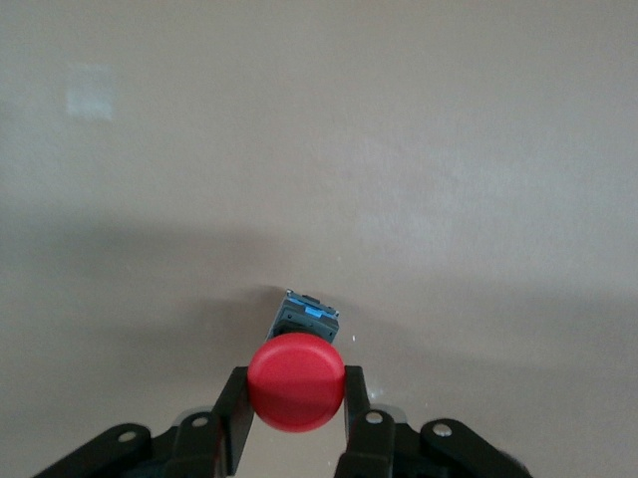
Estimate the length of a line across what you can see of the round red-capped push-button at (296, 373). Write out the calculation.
Real size ≈ 3.9 cm
Edges: (296, 333), (296, 431)
Size in the image = 431 - 333 = 98 px
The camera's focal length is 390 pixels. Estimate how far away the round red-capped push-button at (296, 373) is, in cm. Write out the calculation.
Distance from the camera = focal length × real size / size in the image = 390 × 3.9 / 98 = 15.5 cm
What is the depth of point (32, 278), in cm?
22.2
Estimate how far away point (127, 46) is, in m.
0.215
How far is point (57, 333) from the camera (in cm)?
22.5
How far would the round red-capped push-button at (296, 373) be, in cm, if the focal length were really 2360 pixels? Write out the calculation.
Distance from the camera = focal length × real size / size in the image = 2360 × 3.9 / 98 = 93.9 cm
